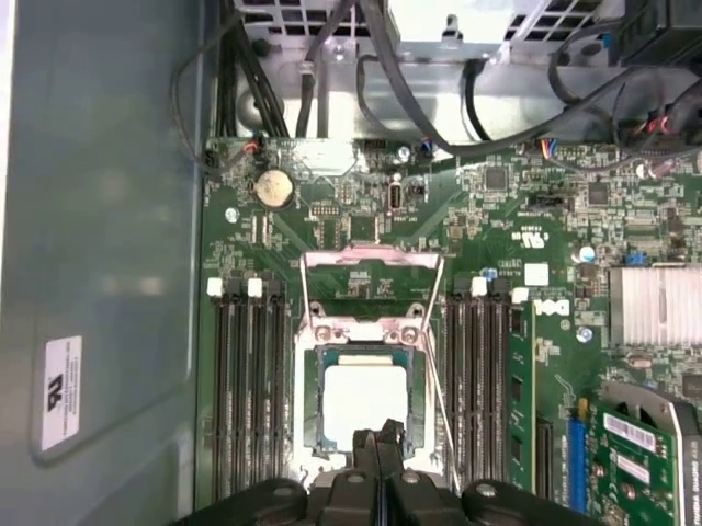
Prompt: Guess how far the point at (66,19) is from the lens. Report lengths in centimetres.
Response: 12.4cm

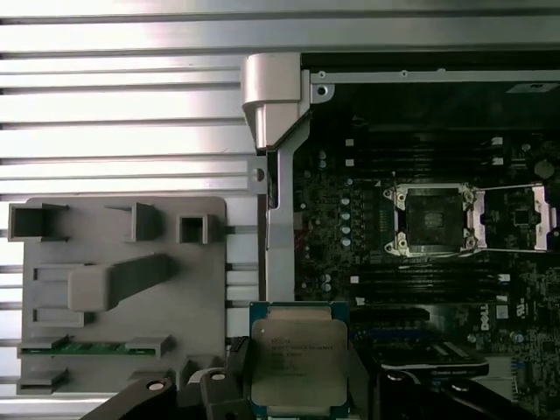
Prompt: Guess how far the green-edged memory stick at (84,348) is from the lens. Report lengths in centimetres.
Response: 35.1cm

